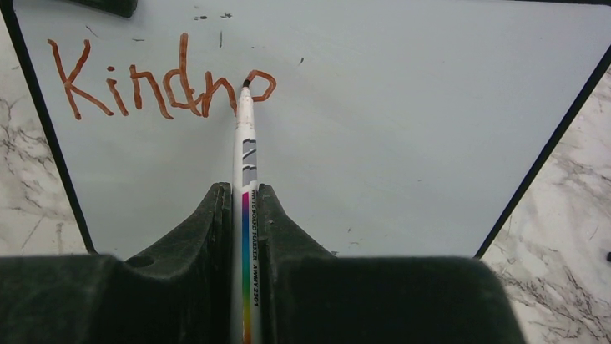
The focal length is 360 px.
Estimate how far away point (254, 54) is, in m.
0.177
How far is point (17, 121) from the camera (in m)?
0.325
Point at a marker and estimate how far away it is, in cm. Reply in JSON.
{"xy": [243, 173], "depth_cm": 14.4}
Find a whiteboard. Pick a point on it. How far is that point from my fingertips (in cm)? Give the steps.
Where the fingertips would meet: at (246, 193), depth ≈ 14.9 cm
Whiteboard: at (435, 78), depth ≈ 18.5 cm
Forward = object depth - fingertip depth = 18.5 - 14.9 = 3.6 cm
Right of the fingertips ≈ 9.6 cm
Down from the fingertips ≈ -5.4 cm
Straight-line distance = √(forward² + right² + down²) = √(3.6² + 9.6² + (-5.4)²) = 11.6 cm
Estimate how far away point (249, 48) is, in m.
0.175
